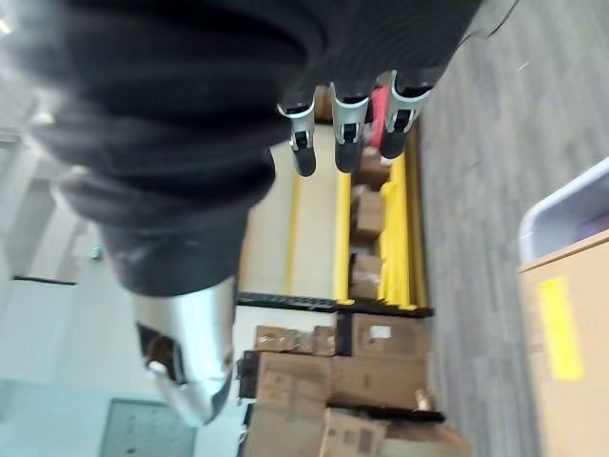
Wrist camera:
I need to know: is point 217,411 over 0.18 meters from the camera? no
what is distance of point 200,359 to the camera 8.8 centimeters
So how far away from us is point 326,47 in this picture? 6.6 centimeters
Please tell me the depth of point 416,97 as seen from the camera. 12.6 centimeters
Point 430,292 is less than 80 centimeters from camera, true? no
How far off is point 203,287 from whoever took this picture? 7.8 centimeters
